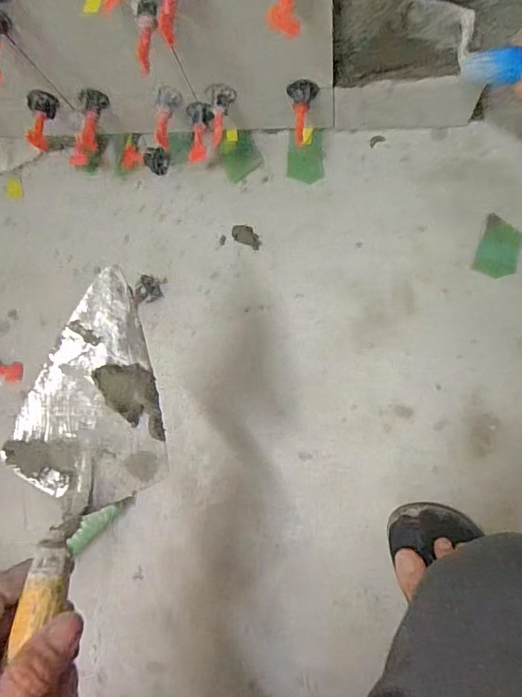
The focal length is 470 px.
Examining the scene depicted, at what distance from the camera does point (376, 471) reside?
52.7 cm

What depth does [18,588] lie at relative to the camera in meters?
0.268

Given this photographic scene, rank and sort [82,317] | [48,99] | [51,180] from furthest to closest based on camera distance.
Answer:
[51,180] > [48,99] > [82,317]

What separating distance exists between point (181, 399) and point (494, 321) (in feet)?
1.202

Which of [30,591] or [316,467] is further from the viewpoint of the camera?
[316,467]

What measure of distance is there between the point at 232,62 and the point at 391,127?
0.195 metres

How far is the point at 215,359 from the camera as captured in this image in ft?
1.864

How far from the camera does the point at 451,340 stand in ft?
1.729

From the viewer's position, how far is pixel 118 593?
559mm

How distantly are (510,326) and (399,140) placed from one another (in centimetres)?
24.7

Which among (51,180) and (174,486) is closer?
(174,486)

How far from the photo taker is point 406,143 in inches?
21.64

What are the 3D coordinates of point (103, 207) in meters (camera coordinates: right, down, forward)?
(-0.202, -0.181, 0.609)

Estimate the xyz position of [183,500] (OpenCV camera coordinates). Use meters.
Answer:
(-0.091, 0.177, 0.552)

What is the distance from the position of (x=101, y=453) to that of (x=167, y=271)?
30.7cm

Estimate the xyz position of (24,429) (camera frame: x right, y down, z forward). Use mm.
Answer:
(-160, 55, 321)

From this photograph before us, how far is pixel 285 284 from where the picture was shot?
560 millimetres

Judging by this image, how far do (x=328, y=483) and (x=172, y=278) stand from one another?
0.305 metres

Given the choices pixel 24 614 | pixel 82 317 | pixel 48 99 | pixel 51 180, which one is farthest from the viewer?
pixel 51 180

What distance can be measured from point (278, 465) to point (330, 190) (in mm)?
327

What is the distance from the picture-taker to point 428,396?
526mm

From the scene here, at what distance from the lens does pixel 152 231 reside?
59.5cm

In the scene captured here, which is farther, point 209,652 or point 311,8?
point 209,652
